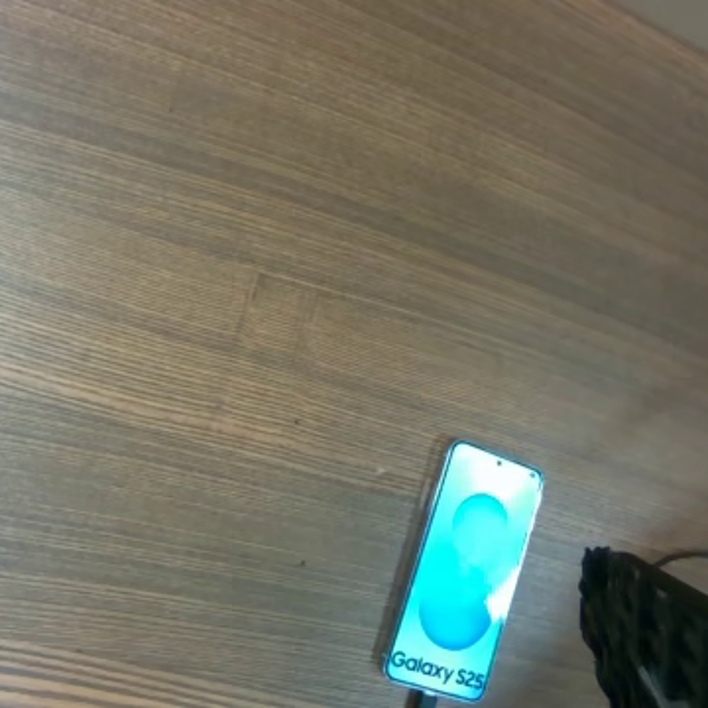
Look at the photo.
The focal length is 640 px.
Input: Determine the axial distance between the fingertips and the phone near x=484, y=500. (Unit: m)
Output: 0.243m
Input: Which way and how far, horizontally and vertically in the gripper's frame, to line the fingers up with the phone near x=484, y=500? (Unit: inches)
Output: Right by 4.6in, then down by 7.1in
